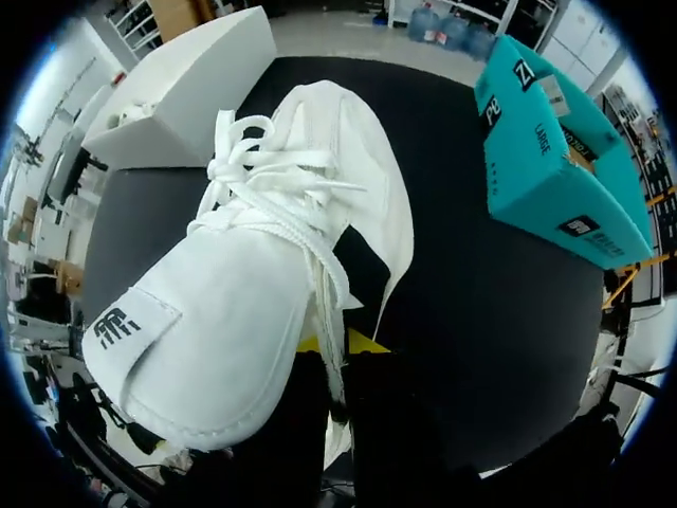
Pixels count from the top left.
depth at pixel column 440, row 270 ... 237 millimetres
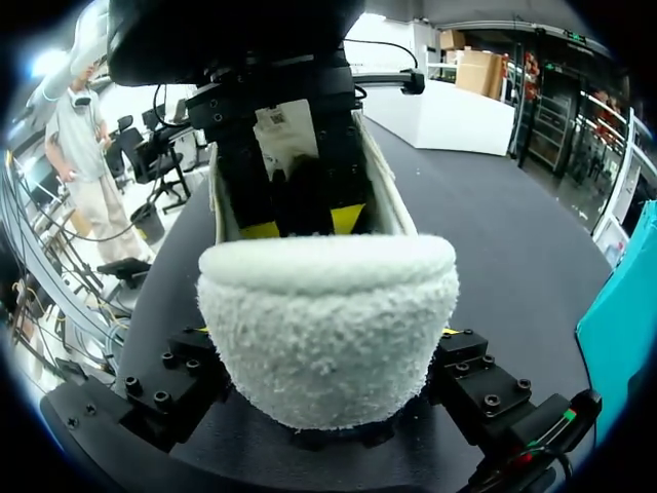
depth at pixel column 474, row 187 ... 271 millimetres
